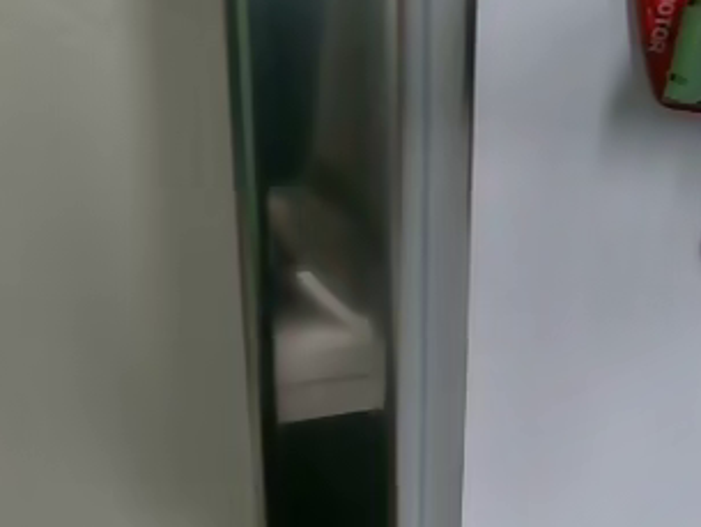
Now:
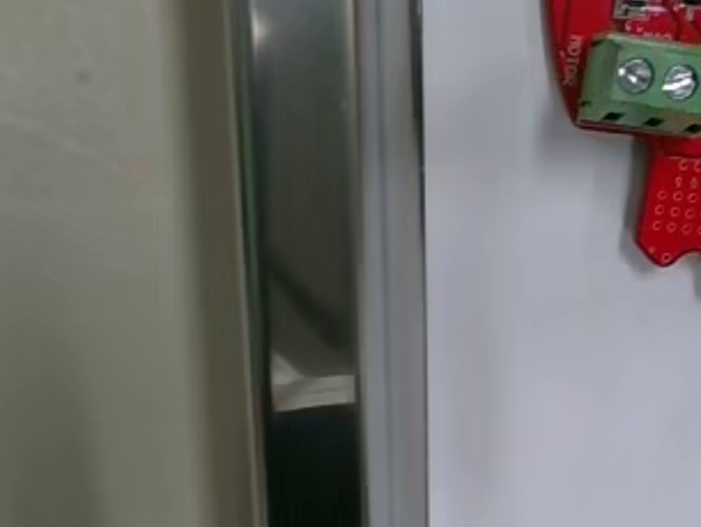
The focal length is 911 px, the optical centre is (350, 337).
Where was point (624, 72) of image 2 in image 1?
moved
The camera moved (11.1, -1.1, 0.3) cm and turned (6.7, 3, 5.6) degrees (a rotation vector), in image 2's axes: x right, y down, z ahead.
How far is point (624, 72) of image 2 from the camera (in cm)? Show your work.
In image 1: it moved, so can't triangulate
Depth: about 11.1 cm
